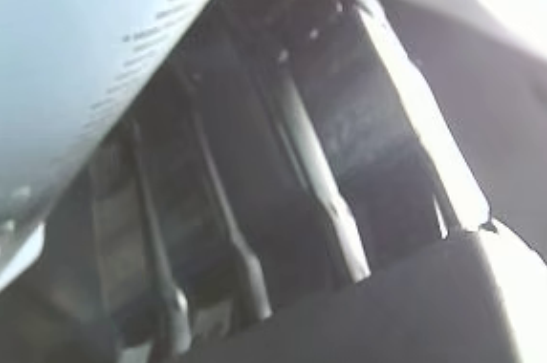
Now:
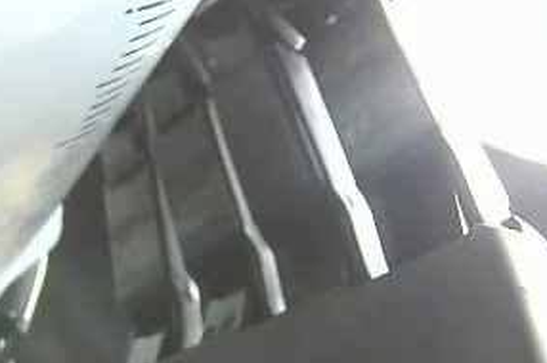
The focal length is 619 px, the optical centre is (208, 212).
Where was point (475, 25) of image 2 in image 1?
out of view
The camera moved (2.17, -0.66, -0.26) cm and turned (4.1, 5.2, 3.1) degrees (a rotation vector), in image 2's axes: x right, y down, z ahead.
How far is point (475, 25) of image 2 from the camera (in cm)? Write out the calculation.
In image 1: out of view, so can't triangulate
Estimated depth ~ 50.0 cm
